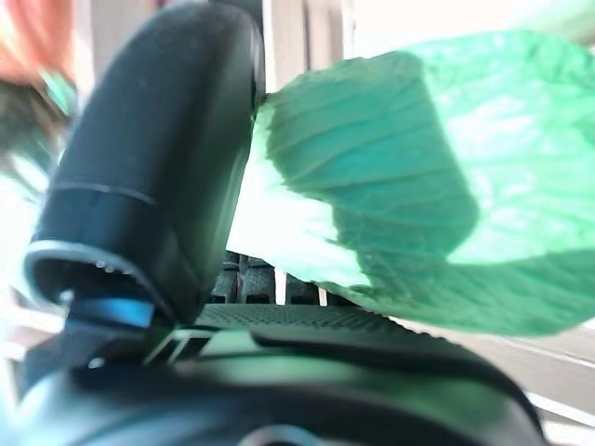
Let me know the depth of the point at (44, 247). The camera is 47 mm from the point at (44, 247).
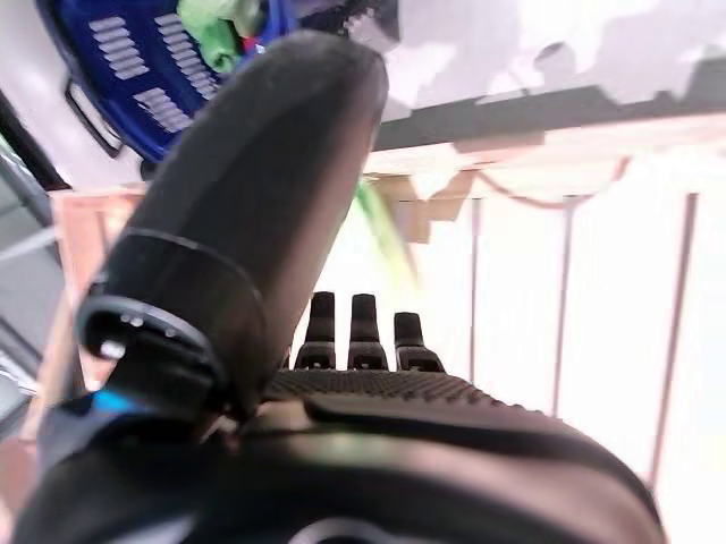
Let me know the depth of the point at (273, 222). The camera is 62 mm from the point at (273, 222).
